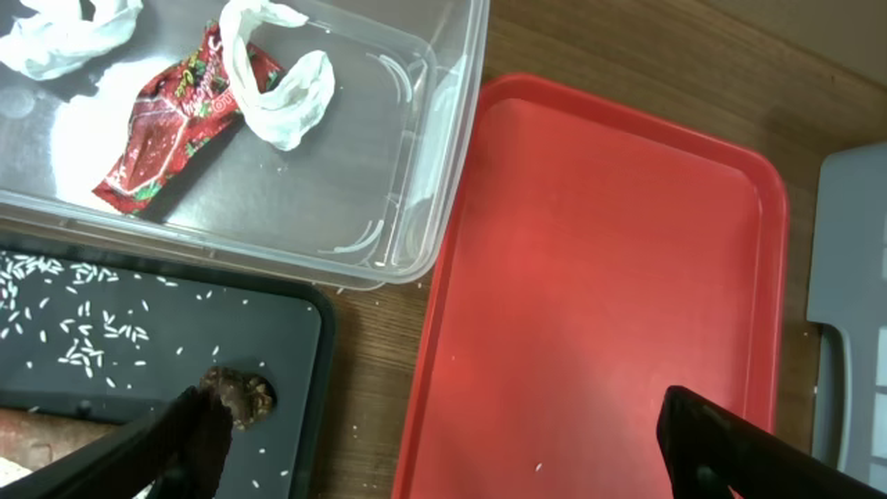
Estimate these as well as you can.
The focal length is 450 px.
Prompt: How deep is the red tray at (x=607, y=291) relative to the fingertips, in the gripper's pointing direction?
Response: Approx. 9 inches.

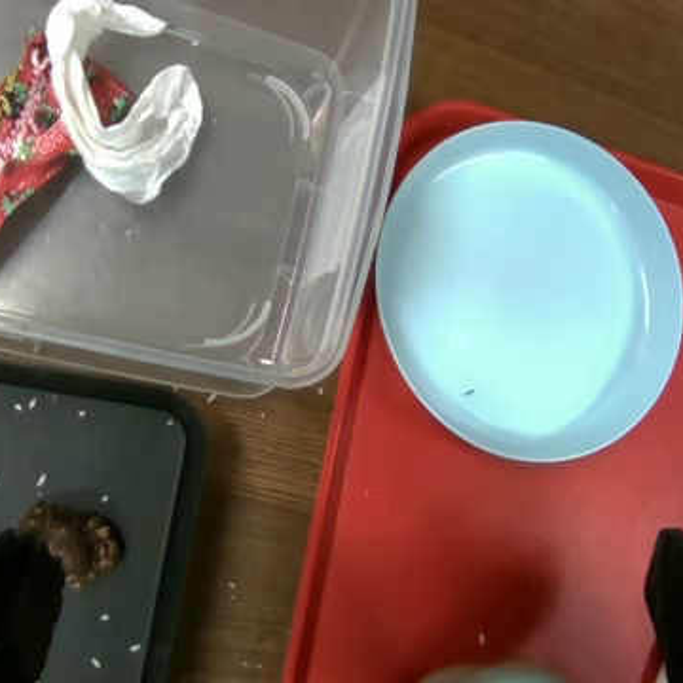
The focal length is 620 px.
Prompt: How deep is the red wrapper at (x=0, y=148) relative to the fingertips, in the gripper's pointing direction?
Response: Approx. 8 inches.

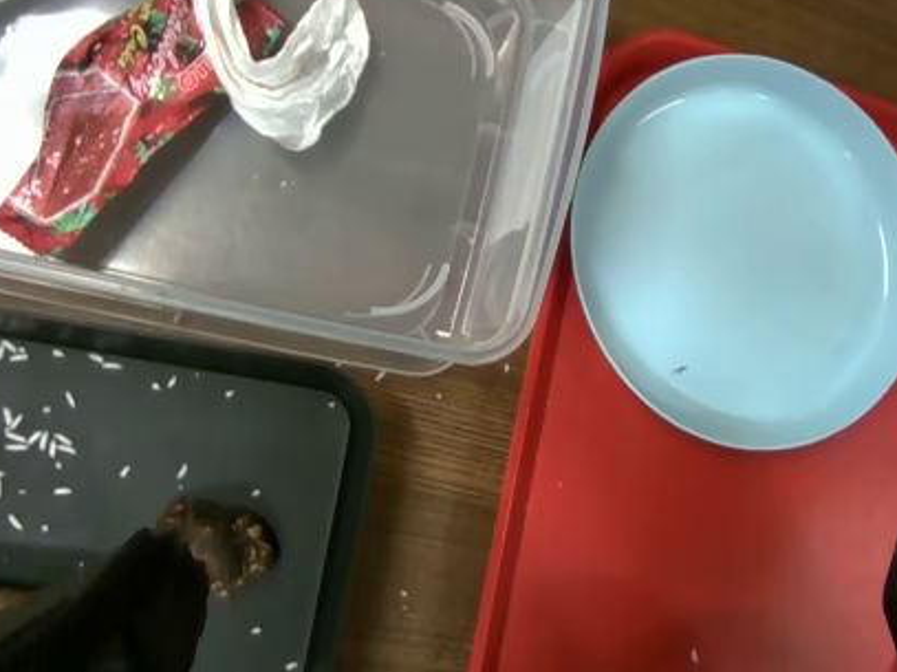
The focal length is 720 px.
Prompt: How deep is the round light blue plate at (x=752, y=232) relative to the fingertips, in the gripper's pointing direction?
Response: Approx. 10 inches.

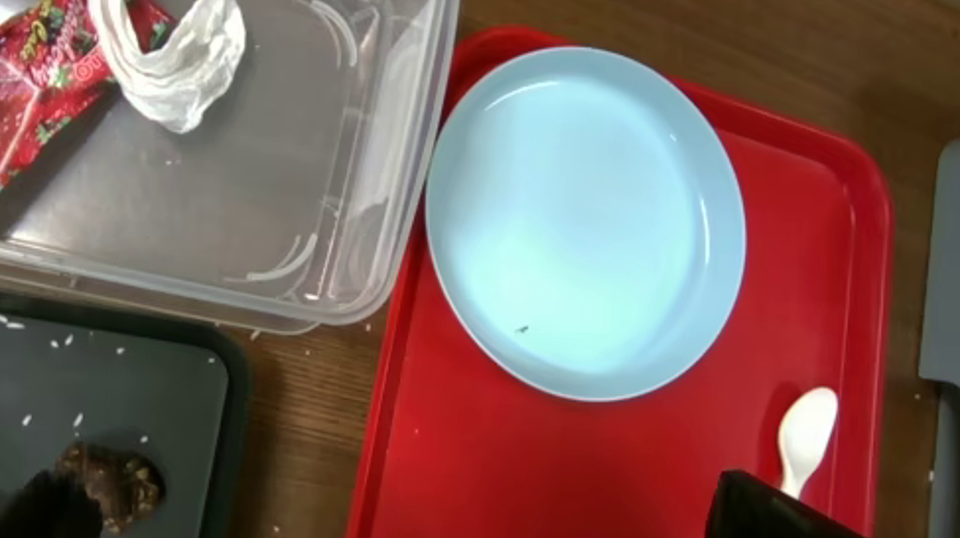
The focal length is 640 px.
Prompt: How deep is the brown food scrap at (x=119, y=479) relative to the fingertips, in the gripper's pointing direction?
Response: Approx. 5 inches.

